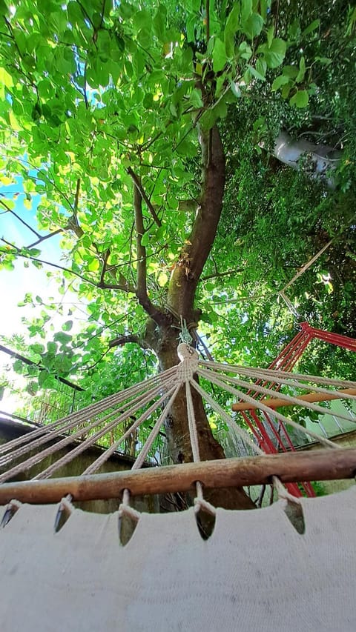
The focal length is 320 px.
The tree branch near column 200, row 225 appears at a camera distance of 2.47 m.
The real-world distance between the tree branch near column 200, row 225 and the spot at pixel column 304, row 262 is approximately 1.08 m.
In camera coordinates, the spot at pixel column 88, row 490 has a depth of 0.98 m.
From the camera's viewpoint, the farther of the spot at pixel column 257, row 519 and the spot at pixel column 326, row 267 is the spot at pixel column 326, row 267.
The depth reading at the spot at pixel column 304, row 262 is 2.91 m.
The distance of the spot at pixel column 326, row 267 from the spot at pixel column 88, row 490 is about 2.67 m.
